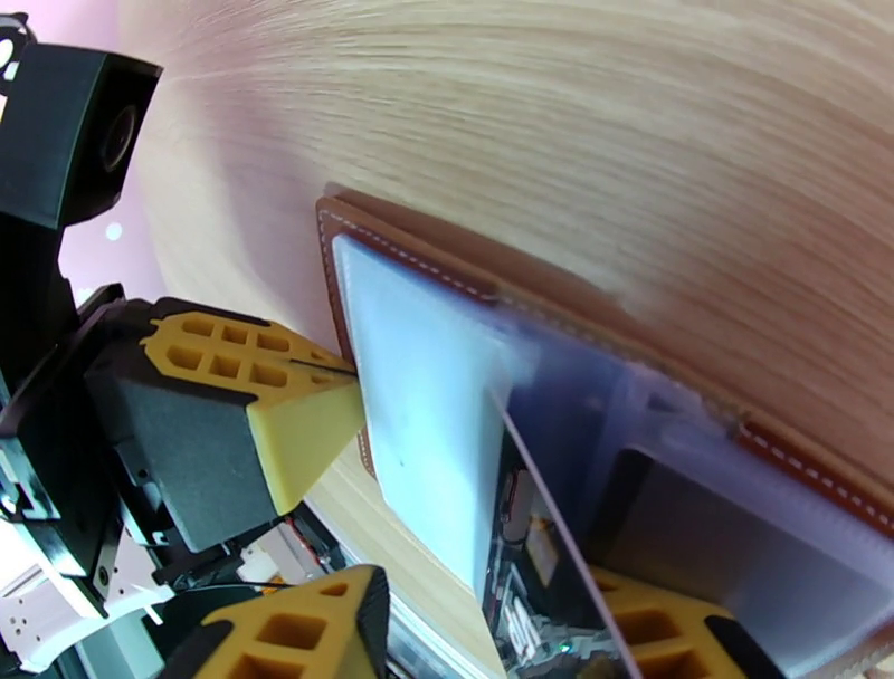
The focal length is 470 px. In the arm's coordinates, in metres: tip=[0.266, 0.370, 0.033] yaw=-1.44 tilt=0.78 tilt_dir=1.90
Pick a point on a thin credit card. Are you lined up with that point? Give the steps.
Thin credit card: pixel (551, 625)
Spot straight below the gripper: (545, 515)
Gap right in the image ≈ 0.020 m
Gap up in the image ≈ 0.007 m (measured parallel to the ground, though from here the point appears below the landing spot)
Image right, in the arm's axes = (cos(yaw), sin(yaw)) = (cos(-1.44), sin(-1.44)) = (0.130, -0.991)
Image up, in the arm's axes = (-sin(yaw), cos(yaw)) = (0.991, 0.130)
Move = gap right · image right + gap up · image up = 0.020 · (0.130, -0.991) + 0.007 · (0.991, 0.130) = (0.010, -0.019) m
New position = tip + move = (0.266, 0.370) + (0.010, -0.019) = (0.276, 0.351) m
Length of the move = √(0.010² + (-0.019)²) = 0.021 m
Lined up (within 0.02 m)? 0.021 ≥ 0.02, so no
